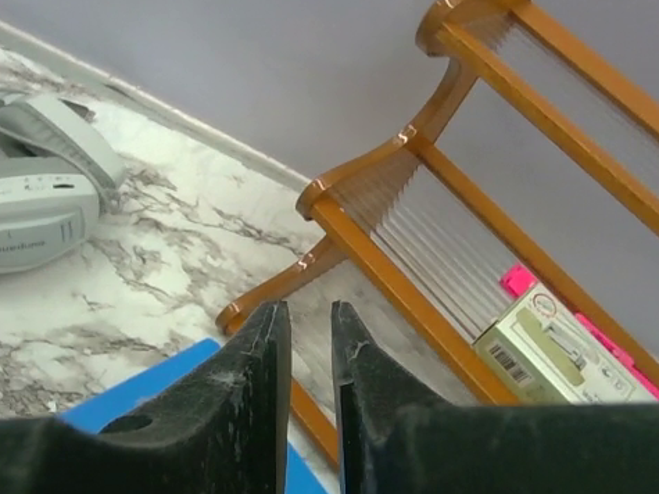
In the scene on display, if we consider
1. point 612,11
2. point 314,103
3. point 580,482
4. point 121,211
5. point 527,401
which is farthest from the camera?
point 314,103

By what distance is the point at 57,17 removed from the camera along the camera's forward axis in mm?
579

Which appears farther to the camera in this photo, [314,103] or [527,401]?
[314,103]

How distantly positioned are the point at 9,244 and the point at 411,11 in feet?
1.18

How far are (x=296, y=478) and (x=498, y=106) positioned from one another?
334 mm

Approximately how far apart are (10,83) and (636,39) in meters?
0.58

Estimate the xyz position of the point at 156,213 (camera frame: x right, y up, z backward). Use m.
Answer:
(-0.166, 0.033, -0.520)

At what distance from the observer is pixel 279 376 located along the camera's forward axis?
0.11m

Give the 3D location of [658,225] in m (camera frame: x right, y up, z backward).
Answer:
(0.159, 0.010, -0.261)

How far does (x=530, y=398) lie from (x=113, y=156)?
36.7 cm

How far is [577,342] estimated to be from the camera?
0.34m

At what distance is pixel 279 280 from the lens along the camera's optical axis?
47.3 cm

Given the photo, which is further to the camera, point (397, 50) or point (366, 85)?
point (366, 85)

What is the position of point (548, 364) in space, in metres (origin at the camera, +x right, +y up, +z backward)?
(0.130, -0.070, -0.323)

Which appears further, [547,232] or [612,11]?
[547,232]

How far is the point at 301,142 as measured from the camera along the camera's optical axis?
587mm

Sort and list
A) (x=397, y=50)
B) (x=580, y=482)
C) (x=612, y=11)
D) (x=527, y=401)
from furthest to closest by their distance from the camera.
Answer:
(x=397, y=50), (x=612, y=11), (x=527, y=401), (x=580, y=482)

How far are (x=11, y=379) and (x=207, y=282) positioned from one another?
6.72 inches

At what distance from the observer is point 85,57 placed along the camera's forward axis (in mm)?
605

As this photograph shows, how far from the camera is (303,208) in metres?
0.38

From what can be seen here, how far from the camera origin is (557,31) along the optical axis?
34.5 cm

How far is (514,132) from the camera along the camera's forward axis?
45.7 cm

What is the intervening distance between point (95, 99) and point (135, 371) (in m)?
0.31
